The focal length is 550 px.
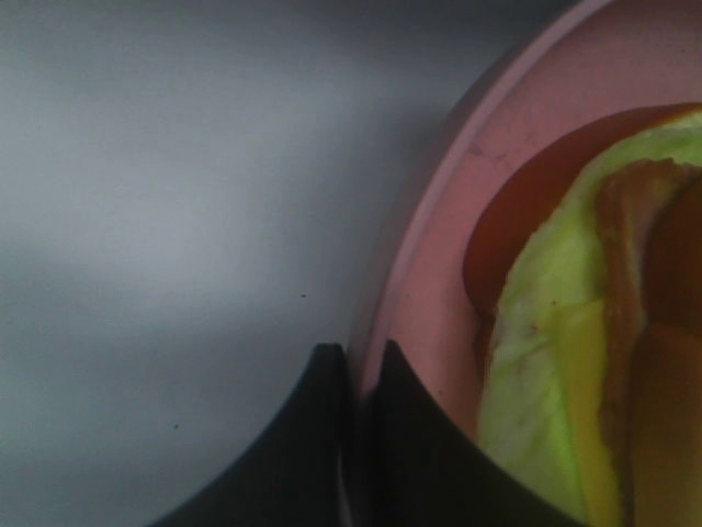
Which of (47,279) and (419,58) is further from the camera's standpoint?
(419,58)

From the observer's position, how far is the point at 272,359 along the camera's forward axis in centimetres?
23.0

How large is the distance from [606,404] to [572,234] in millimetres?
37

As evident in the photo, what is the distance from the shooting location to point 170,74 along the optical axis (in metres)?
0.190

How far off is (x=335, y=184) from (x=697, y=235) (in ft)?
0.474

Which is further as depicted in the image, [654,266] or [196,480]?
[196,480]

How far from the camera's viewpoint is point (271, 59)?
0.684 feet

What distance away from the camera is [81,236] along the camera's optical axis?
18.4 cm

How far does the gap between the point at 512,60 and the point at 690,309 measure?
0.199ft

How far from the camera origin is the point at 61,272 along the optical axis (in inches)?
7.18

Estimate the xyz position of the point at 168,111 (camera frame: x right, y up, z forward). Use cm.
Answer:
(-6.3, 4.6, 19.2)

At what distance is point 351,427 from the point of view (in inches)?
3.95

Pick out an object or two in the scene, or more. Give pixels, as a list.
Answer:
- pink plate (439, 220)

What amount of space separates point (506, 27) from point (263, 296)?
0.173 m

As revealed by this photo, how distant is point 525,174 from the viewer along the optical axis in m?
0.127

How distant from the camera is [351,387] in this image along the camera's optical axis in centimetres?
10.1

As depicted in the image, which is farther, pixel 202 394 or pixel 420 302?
pixel 202 394

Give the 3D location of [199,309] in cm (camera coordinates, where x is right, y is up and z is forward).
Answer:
(-5.8, -2.5, 20.9)
